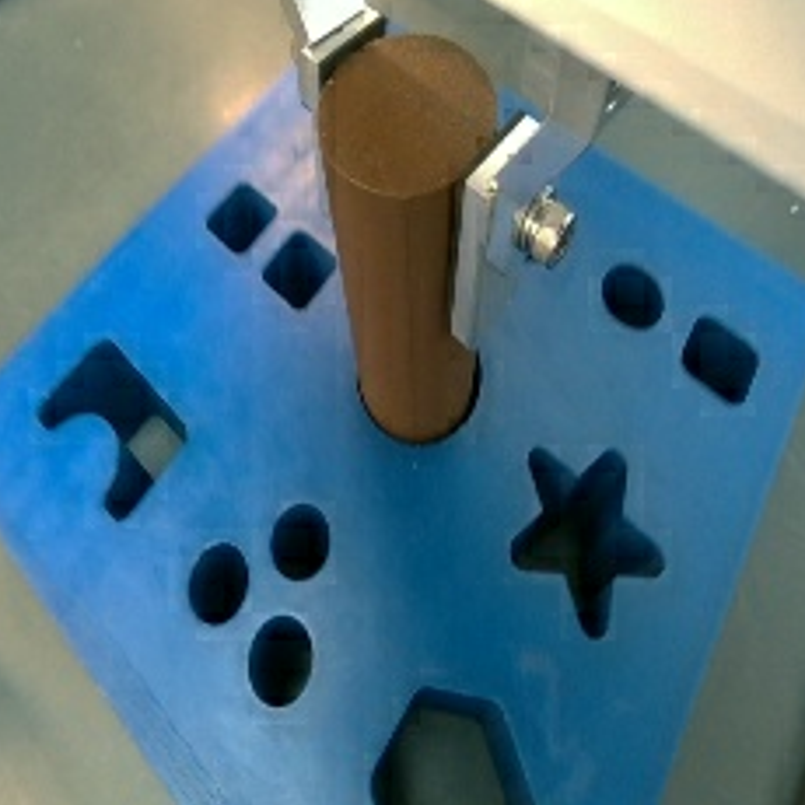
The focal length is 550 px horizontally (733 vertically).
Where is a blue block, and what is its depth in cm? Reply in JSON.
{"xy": [218, 320], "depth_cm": 20.2}
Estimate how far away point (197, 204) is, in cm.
22.4
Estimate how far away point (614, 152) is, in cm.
29.5
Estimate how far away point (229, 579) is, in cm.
18.3
